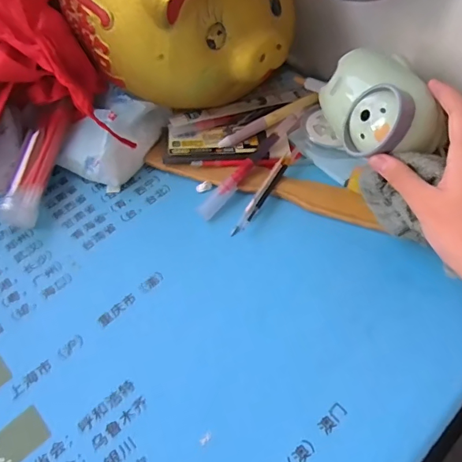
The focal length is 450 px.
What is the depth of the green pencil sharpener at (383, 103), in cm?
34.8
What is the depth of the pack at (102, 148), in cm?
42.4
